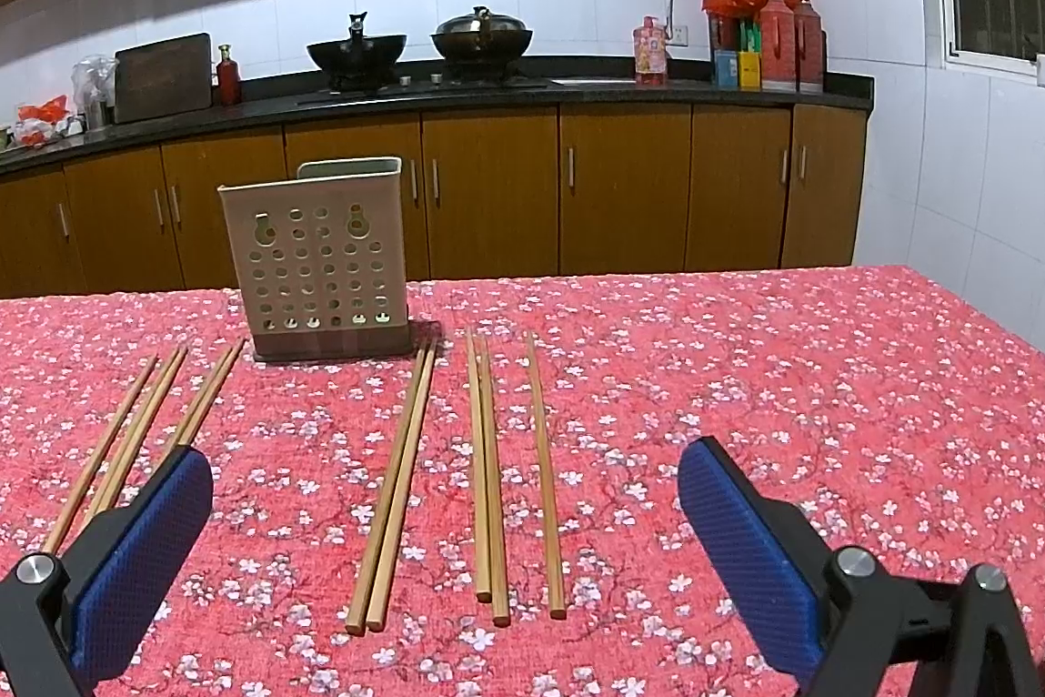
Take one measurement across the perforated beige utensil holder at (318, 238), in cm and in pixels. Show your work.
Physical size ≈ 13.0 cm
Edges: (234, 265), (404, 255)
Apparent size = √((404 - 234)² + (265 - 255)²) = 170 px
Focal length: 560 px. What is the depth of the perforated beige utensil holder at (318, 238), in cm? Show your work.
Distance from the camera = focal length · physical size / apparent size = 560 · 13.0 / 170 = 42.8 cm
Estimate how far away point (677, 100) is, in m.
1.484
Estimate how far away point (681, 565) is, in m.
0.227
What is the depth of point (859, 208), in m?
1.626
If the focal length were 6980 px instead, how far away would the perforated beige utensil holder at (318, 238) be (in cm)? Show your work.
Distance from the camera = focal length · physical size / apparent size = 6980 · 13.0 / 170 = 533.8 cm
